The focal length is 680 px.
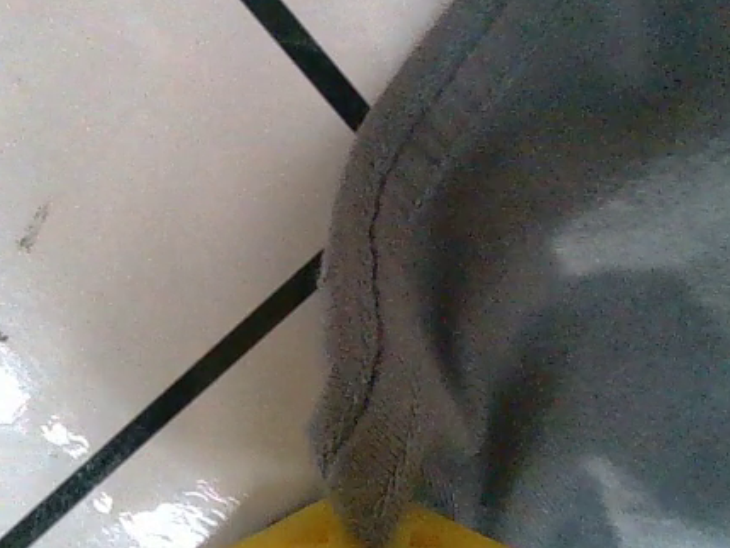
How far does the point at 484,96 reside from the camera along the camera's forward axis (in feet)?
0.30

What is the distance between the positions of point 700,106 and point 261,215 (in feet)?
0.21

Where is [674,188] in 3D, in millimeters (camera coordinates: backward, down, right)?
(-97, -12, 44)

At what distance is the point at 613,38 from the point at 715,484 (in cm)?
7.2

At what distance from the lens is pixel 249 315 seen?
0.315ft

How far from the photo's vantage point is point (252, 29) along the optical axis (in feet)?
0.29

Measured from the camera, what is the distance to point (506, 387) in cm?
10.1

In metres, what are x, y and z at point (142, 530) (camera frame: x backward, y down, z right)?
(-0.101, 0.039, -0.034)

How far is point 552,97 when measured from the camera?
9.2 cm

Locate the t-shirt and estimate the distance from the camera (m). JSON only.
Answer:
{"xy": [385, 393], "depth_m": 0.091}

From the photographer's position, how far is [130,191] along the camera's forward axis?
90 millimetres

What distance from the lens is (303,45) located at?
0.09m

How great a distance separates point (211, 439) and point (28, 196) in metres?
0.04

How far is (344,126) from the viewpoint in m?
0.09

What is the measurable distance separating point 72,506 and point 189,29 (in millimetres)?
71
